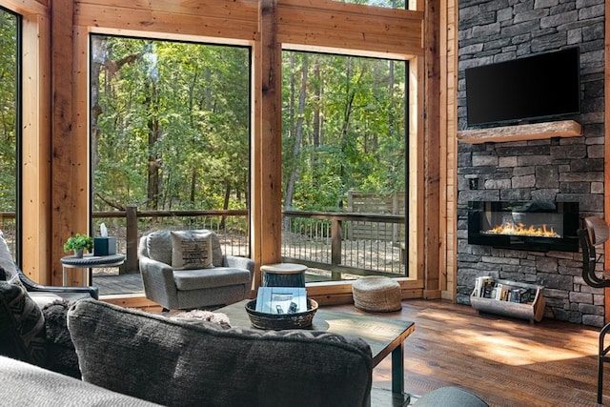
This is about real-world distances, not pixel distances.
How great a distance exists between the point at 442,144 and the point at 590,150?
1.52 metres

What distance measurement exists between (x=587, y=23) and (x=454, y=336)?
3152 mm

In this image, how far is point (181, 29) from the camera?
15.7 feet

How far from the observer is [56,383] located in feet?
2.37

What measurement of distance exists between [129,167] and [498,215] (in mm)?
3914

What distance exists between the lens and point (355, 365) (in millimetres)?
729

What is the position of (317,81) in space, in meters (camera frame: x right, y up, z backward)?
(0.15, 1.44, -5.55)

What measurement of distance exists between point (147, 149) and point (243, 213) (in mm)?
1226

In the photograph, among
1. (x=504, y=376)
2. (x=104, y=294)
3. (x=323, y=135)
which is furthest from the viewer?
(x=323, y=135)

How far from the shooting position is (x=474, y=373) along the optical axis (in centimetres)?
316

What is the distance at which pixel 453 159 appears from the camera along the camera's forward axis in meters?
5.34

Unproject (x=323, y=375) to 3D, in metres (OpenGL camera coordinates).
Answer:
(0.03, -0.27, -0.72)

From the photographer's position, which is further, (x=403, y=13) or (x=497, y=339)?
(x=403, y=13)

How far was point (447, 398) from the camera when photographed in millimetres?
1182

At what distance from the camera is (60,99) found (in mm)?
4473

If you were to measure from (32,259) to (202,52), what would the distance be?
8.76 ft

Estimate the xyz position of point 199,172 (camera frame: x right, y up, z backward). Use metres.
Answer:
(-1.14, 0.34, -5.07)

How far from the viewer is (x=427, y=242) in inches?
216

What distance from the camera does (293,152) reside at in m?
5.43

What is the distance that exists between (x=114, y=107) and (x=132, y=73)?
1.31ft

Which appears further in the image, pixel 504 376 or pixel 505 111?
pixel 505 111

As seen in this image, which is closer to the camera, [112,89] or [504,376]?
[504,376]

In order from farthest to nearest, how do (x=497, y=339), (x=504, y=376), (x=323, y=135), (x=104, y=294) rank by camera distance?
(x=323, y=135)
(x=104, y=294)
(x=497, y=339)
(x=504, y=376)
